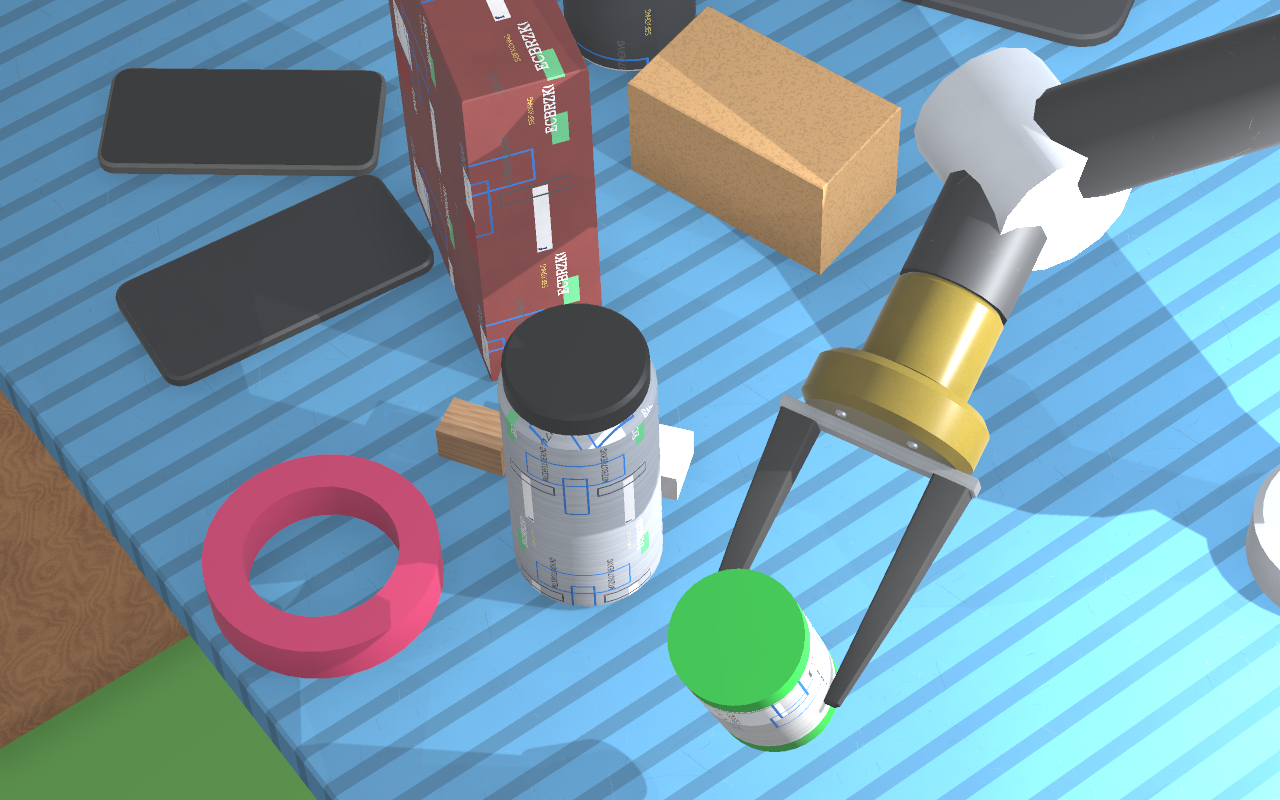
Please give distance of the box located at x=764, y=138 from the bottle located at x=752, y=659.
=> About 0.41 m.
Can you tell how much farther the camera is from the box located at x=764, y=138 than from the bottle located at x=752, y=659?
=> About 0.34 m.
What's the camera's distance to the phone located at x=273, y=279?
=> About 1.55 m.
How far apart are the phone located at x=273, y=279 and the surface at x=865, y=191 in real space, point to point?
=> About 0.31 m.
